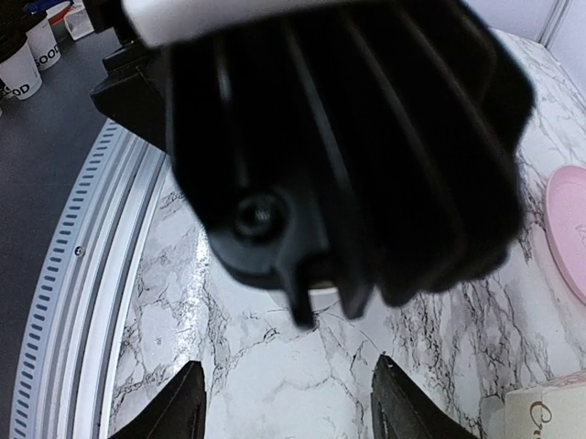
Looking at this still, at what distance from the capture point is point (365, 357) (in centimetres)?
22.6

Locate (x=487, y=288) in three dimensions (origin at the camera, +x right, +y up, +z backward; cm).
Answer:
(18.7, -6.6, -24.7)

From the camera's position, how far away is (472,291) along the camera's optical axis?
246 mm

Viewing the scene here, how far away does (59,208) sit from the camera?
1.001 ft

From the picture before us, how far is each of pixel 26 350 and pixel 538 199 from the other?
0.59 meters

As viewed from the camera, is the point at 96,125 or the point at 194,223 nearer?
the point at 194,223

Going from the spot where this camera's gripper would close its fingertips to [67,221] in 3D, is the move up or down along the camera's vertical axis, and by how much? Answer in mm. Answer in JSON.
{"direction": "up", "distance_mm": 47}

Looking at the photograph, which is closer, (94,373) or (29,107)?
(94,373)

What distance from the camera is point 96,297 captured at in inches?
10.03

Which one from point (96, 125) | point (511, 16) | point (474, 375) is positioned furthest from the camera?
point (511, 16)

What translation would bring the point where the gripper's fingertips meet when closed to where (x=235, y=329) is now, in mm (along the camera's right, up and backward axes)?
(-41, -38, -146)

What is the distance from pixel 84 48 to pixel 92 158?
14.11 inches

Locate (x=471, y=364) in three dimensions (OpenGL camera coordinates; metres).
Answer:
(0.156, -0.124, -0.215)

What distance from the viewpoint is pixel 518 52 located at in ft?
1.52

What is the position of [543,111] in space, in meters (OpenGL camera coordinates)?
(0.416, 0.172, -0.372)

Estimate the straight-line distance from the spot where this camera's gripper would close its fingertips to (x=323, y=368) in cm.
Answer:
14.8

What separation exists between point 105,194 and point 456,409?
1.313 feet

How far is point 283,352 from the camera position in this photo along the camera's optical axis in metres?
0.23

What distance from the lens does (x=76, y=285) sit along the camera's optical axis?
0.853 feet

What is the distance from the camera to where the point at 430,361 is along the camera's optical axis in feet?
0.72

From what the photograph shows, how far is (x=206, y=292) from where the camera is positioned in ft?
0.84

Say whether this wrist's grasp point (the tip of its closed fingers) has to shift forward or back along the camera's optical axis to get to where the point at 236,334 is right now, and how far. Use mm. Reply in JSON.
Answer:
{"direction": "forward", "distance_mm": 144}

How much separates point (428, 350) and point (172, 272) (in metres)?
0.23

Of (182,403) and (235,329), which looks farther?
(235,329)

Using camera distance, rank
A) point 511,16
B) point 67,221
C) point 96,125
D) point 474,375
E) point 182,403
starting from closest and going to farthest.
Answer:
point 182,403, point 474,375, point 67,221, point 96,125, point 511,16

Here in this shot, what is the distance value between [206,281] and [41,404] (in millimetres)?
214

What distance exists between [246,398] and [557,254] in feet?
1.10
